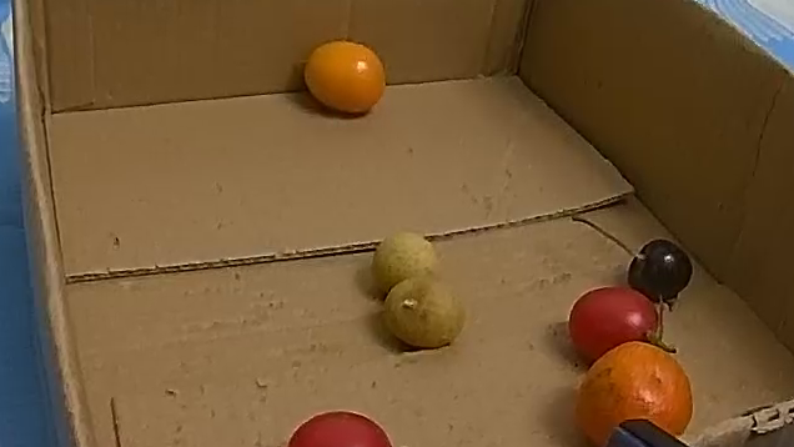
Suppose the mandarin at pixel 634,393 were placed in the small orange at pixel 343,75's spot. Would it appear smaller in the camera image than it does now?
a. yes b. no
a

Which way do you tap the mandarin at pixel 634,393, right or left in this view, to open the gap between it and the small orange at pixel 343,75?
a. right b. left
a

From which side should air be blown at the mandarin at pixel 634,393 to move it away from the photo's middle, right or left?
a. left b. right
a

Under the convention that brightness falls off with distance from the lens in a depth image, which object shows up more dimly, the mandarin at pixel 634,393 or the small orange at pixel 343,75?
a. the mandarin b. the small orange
b

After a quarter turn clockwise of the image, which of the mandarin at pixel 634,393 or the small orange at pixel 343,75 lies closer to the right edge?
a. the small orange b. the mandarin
a

